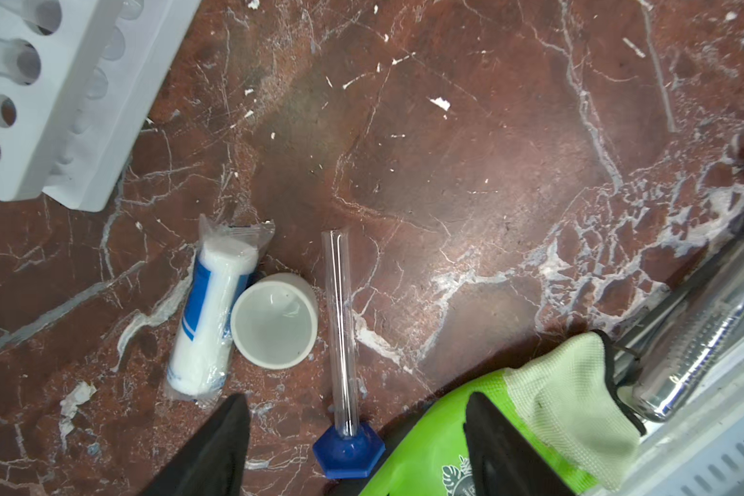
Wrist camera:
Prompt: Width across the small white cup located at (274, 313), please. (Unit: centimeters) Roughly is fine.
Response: Best guess: 5 cm.

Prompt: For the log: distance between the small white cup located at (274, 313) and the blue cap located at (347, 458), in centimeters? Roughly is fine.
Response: Just about 9 cm.

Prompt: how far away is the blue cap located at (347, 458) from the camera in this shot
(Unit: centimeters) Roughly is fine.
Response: That's 19 cm.

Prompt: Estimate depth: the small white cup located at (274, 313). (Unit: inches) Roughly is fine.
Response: Approximately 7 in.

